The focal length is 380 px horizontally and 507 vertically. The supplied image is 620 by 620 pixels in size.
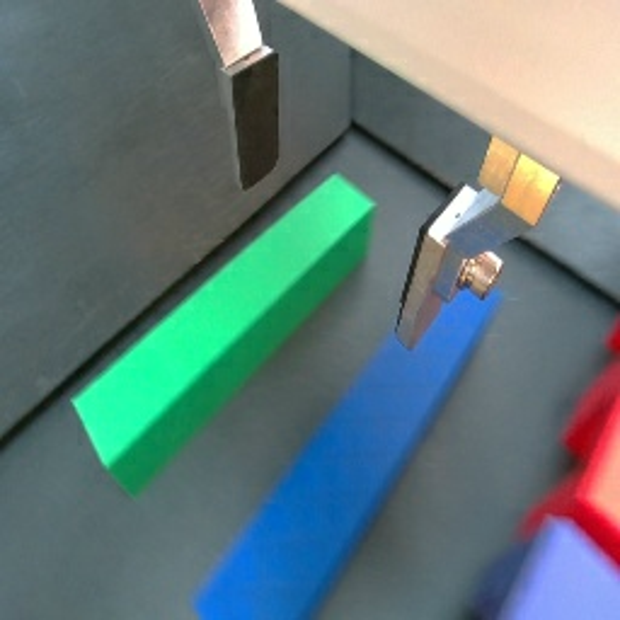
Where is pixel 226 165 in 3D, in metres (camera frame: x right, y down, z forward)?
(-0.057, -0.083, 0.284)

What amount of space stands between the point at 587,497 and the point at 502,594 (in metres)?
0.042

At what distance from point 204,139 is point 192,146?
10mm

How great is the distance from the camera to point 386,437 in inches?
7.16

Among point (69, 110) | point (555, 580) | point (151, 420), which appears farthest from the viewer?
point (69, 110)

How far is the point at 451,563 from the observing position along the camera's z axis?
0.624 feet

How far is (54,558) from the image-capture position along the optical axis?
0.192 m

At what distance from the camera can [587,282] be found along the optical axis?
271 mm

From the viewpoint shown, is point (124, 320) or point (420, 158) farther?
point (420, 158)

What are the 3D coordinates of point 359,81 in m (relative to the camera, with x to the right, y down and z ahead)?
(0.052, -0.160, 0.347)

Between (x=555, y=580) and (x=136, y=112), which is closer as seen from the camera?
(x=555, y=580)

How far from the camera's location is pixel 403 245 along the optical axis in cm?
29.2

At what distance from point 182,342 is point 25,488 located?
107mm

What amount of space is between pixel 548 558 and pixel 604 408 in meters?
0.096

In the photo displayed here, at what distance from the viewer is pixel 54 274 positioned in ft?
0.736

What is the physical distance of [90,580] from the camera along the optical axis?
0.188m

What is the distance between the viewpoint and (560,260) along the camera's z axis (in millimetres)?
276

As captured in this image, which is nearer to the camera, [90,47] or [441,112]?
[90,47]

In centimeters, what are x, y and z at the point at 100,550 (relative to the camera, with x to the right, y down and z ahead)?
(-10.4, 9.2, 19.4)

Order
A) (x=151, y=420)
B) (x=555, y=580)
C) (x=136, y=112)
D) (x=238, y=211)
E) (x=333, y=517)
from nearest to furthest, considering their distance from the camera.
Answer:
(x=555, y=580)
(x=333, y=517)
(x=151, y=420)
(x=136, y=112)
(x=238, y=211)

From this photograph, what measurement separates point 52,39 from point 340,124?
0.221 meters

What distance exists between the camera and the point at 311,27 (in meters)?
0.303

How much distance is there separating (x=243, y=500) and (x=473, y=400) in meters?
0.144
